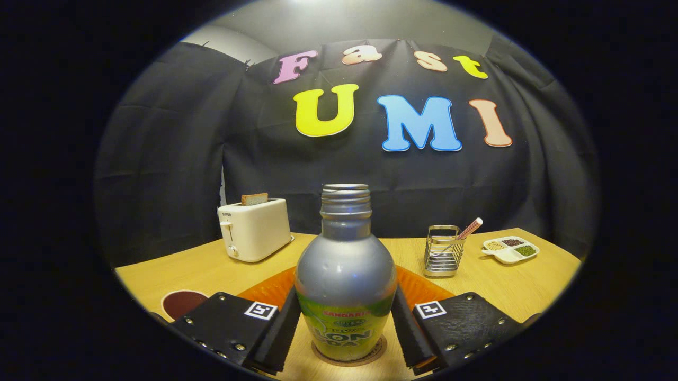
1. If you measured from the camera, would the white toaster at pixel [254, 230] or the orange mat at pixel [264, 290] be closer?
the orange mat
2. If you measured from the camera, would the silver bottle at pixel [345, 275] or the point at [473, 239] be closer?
the silver bottle at pixel [345, 275]
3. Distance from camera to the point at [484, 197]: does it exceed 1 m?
nope
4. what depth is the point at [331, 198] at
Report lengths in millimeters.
94 mm
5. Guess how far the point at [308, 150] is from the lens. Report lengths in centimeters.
68.5 cm
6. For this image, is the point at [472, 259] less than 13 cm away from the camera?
nope
